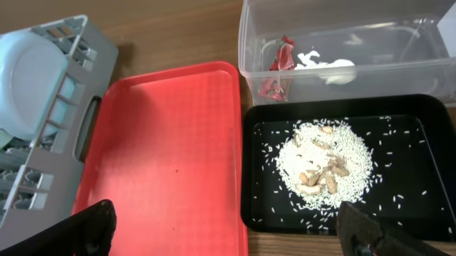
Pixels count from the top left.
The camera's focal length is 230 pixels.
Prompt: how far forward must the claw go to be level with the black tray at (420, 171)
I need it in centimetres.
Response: 18.6 centimetres.

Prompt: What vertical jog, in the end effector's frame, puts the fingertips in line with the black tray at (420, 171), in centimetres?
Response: Down 11.1 centimetres.

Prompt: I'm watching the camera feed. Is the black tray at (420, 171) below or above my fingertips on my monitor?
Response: Above.

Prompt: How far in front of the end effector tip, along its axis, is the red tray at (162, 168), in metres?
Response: 0.263 metres.

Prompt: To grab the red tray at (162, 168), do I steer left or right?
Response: Left.

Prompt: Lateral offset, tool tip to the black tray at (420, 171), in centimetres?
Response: Right 26.1 centimetres.

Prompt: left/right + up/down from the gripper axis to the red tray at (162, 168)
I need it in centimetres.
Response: Left 11.2 centimetres, down 16.0 centimetres.

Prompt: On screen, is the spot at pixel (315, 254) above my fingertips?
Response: No.

